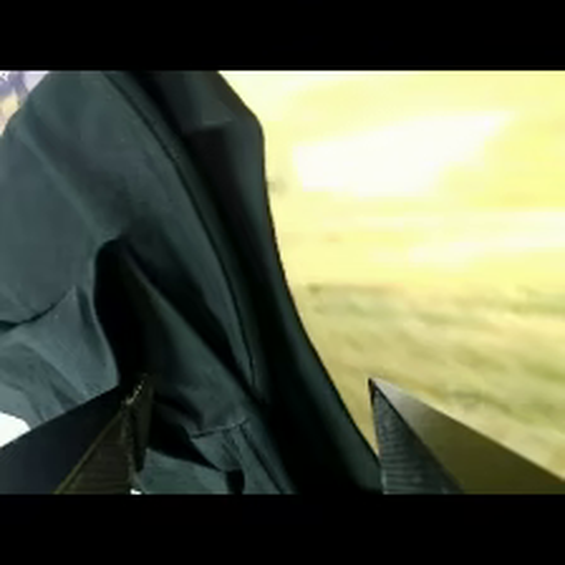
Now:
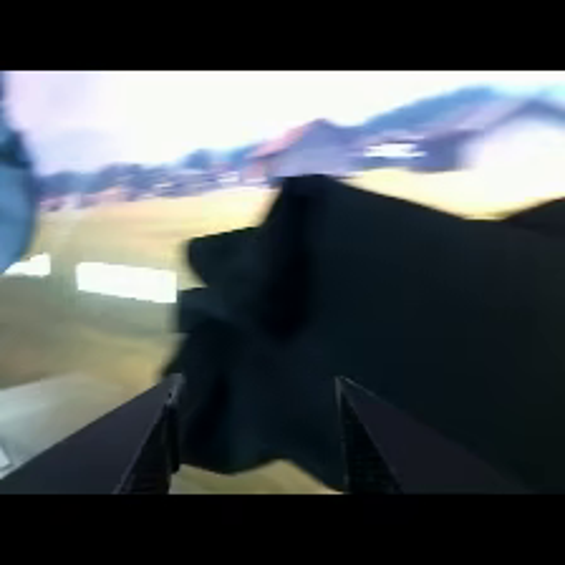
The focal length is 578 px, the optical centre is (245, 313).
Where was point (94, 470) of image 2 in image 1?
on the gripper
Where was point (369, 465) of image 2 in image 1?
on the gripper
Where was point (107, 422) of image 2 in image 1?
on the gripper
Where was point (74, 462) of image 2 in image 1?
on the gripper
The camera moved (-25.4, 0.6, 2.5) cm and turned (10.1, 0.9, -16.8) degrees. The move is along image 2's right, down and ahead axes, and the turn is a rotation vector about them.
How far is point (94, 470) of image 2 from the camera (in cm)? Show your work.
In image 1: it moves with the camera, so can't triangulate
Depth by eye ≈ 10.4 cm
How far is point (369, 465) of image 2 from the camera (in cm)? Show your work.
In image 1: it moves with the camera, so can't triangulate
Depth by eye ≈ 13.5 cm
